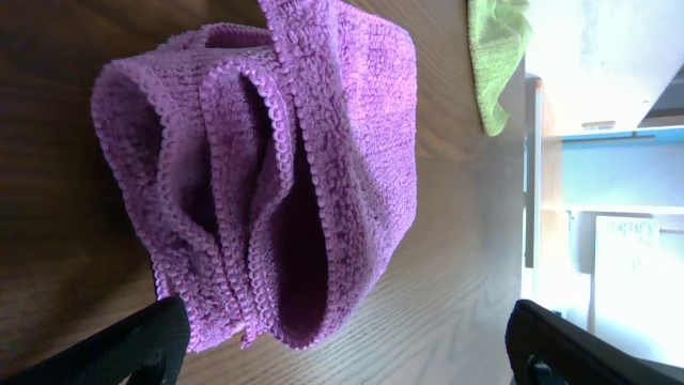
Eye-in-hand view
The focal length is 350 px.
### distance from camera to the spot at pixel [113, 67]?
roughly 7.9 centimeters

### Give me the depth of the spot at pixel [468, 152].
roughly 42.6 centimeters

### Quick one: depth of the spot at pixel [618, 226]?
roughly 259.7 centimeters

### camera distance: the spot at pixel [562, 80] less than the spot at pixel [154, 333]? Write 1 for yes and 0 for no.
0

### For this image, is the spot at pixel [508, 305] less than 90 centimeters away from the camera? Write 1 for yes and 0 for no.
1

### Distance between the spot at pixel [618, 226] and the spot at pixel [289, 318] please
roughly 325.5 centimeters

### Estimate the true distance between the spot at pixel [154, 333] and the spot at pixel [508, 305].
roughly 74.5 centimeters

